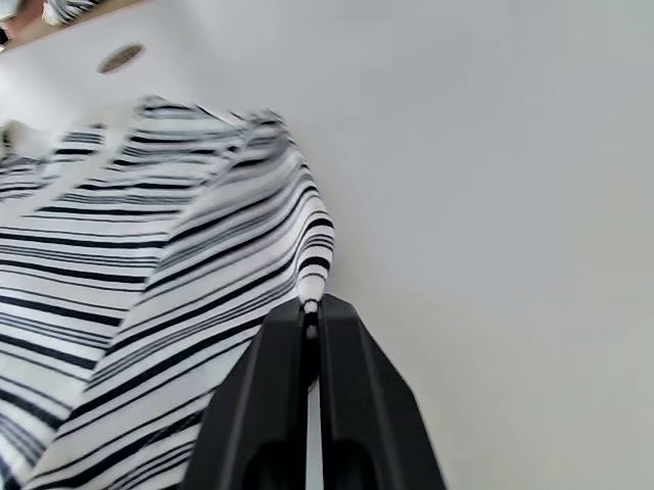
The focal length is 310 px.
Operator: For this image, determine the depth of the surface at <311, 244>. In millimeters, please. Roughly is fine. Format: JSON
Robot: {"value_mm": 116}
Operator: How far away from the viewer does the surface at <20, 297> sit, in millimeters? Roughly is fine. Format: JSON
Robot: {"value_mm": 145}
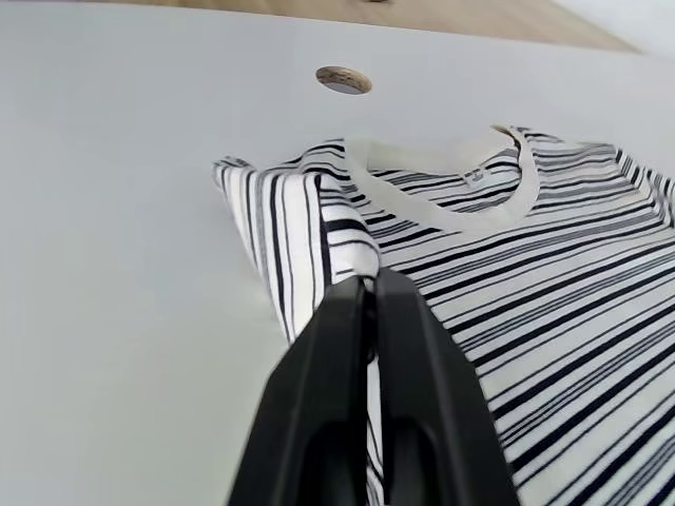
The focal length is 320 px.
Operator: For this image, determine the depth of the surface at <540, 264>. In millimeters, please. Roughly is fine. Format: JSON
Robot: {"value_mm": 202}
Operator: How far away from the viewer does the surface at <628, 359> sit, in millimeters? Roughly is fine. Format: JSON
Robot: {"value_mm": 182}
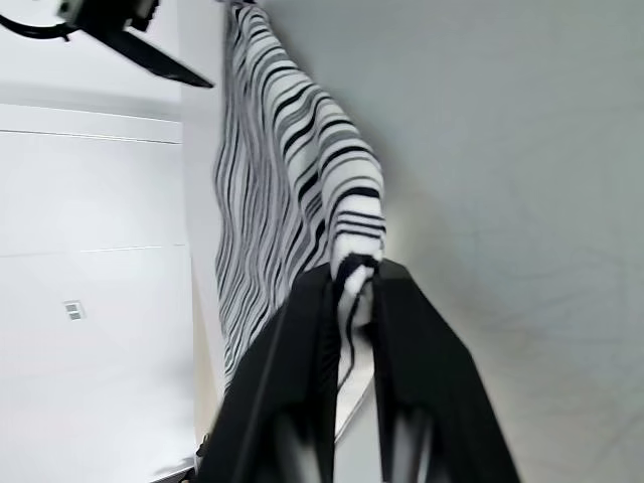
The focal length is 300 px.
Operator: For this image, determine the depth of the surface at <75, 24>. In millimeters, please. Roughly is fine. Format: JSON
Robot: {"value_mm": 194}
Operator: How far away from the viewer does the surface at <615, 278> sit, in millimeters? Roughly is fine. Format: JSON
Robot: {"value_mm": 70}
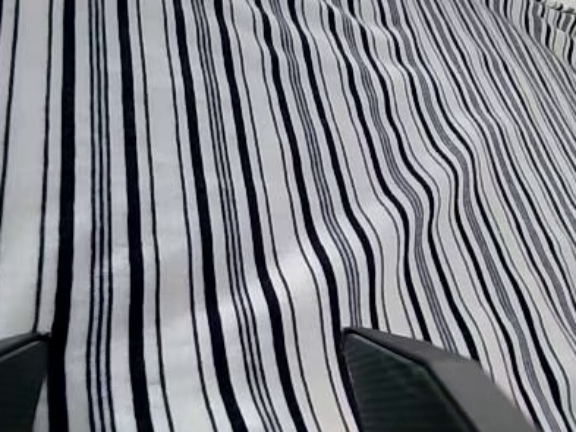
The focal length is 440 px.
Operator: For this image, determine the depth of the surface at <50, 336>. In millimeters, please. Roughly is fine. Format: JSON
Robot: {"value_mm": 96}
Operator: How far away from the viewer does the surface at <336, 236> sit, in millimeters? Roughly is fine. Format: JSON
Robot: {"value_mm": 162}
